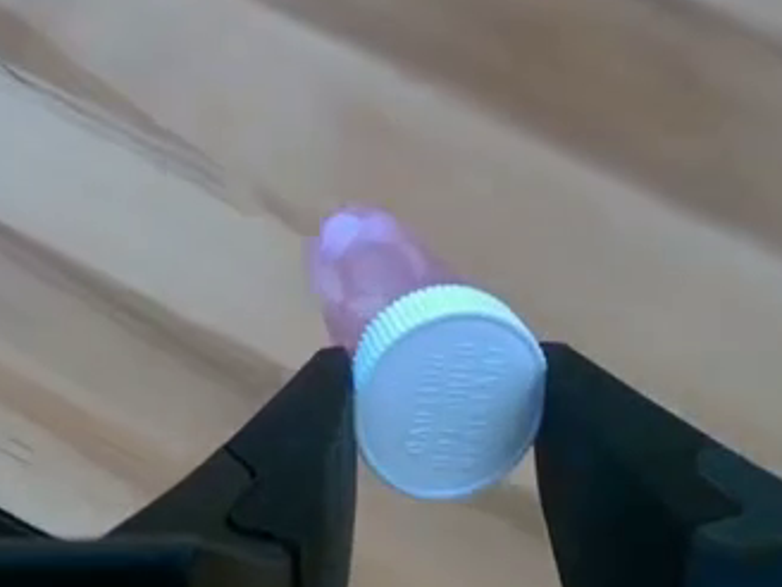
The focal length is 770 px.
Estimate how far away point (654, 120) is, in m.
0.185
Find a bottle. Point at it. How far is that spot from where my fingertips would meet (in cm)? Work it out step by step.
Where the fingertips would meet: at (448, 379), depth: about 10.9 cm
Bottle: at (449, 366), depth: about 9.5 cm
Forward = object depth - fingertip depth = 9.5 - 10.9 = -1.4 cm
Right of the fingertips: about -0.1 cm
Down from the fingertips: about -0.4 cm
Straight-line distance = sqrt(forward^2 + right^2 + down^2) = sqrt((-1.4)^2 + (-0.1)^2 + (-0.4)^2) = 1.5 cm
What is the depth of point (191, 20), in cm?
19.5
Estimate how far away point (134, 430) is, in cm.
23.2
